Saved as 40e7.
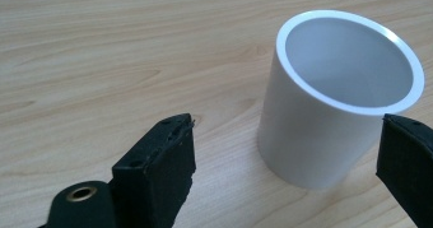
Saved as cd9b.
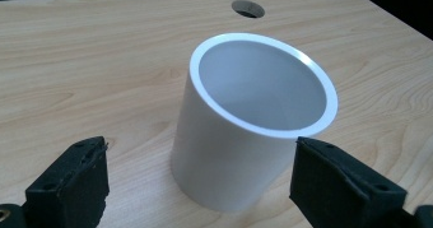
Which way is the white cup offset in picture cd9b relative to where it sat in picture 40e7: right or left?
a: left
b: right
a
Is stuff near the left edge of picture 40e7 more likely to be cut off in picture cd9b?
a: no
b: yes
b
